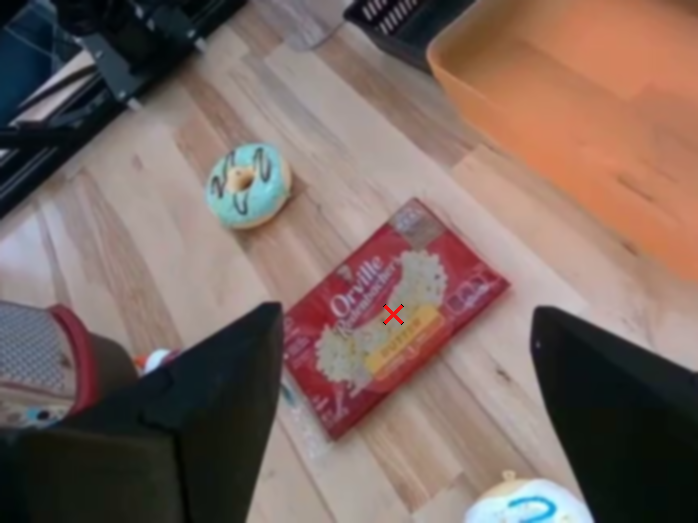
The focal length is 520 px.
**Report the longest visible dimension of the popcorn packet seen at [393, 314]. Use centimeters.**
15.8

